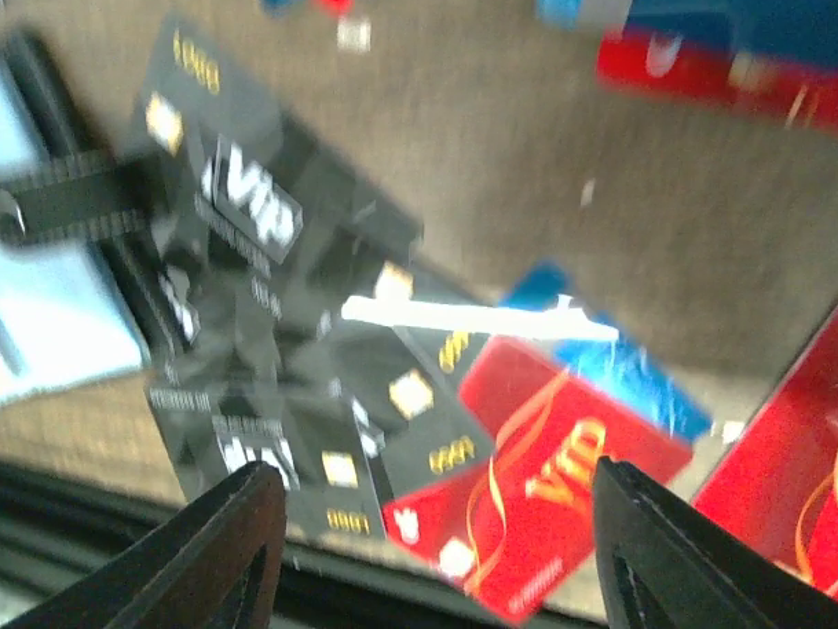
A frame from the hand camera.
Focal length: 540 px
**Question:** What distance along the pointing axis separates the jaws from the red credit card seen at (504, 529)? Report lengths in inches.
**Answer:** 1.5 in

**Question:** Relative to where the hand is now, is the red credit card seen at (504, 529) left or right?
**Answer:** right

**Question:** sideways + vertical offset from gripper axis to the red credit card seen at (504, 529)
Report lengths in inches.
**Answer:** right 0.8 in, down 2.0 in

